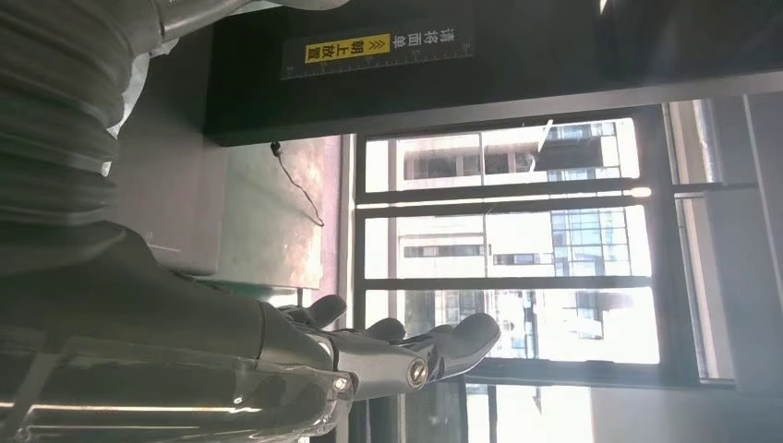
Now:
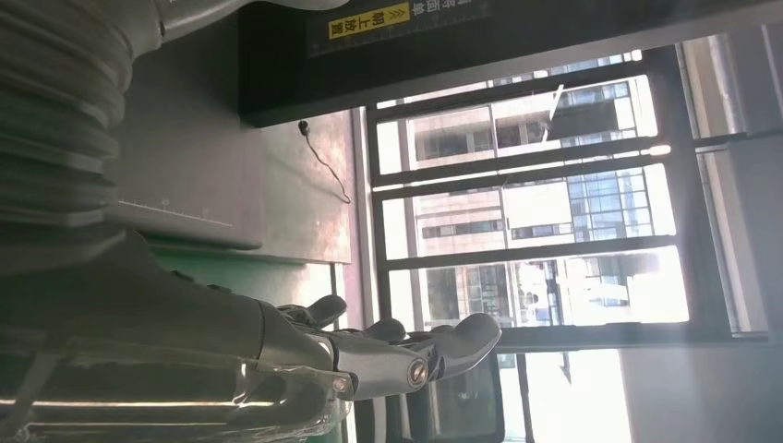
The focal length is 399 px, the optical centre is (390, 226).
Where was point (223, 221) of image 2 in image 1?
[171, 245]
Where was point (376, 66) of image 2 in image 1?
[350, 96]
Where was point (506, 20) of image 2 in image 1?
[488, 63]
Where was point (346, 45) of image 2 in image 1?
[321, 71]
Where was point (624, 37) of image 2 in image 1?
[607, 93]
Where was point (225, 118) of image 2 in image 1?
[186, 135]
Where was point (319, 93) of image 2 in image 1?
[288, 118]
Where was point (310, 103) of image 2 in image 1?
[279, 128]
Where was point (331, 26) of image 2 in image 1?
[308, 50]
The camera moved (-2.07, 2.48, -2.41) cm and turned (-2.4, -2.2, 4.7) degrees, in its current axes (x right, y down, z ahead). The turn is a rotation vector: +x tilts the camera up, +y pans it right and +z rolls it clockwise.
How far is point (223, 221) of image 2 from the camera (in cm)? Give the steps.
Match in image 1: (171, 245)
Lens distortion: small
With the camera's turn undone = (171, 245) rotated by (2.4, 2.2, -4.7) degrees = (192, 245)
Disparity in x = 192 - 223 = -31 px
Pixels from centre = 192 - 390 = -198 px
Depth = (focal length × move right - pixels from centre × move ahead) / disparity = (399 × (-2.07) - (-198) × (-2.41)) / (-31) = (-825.93 - 477.18) / (-31) = -1303.11 / (-31) = 42.0 cm
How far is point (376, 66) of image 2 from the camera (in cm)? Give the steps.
Match in image 1: (350, 96)
Lens distortion: small
With the camera's turn undone = (350, 96) rotated by (2.4, 2.2, -4.7) degrees = (354, 81)
Disparity in x = 354 - 376 = -22 px
Pixels from centre = 354 - 390 = -36 px
Depth = (focal length × move right - pixels from centre × move ahead) / disparity = (399 × (-2.07) - (-36) × (-2.41)) / (-22) = (-825.93 - 86.76) / (-22) = -912.69 / (-22) = 41.5 cm
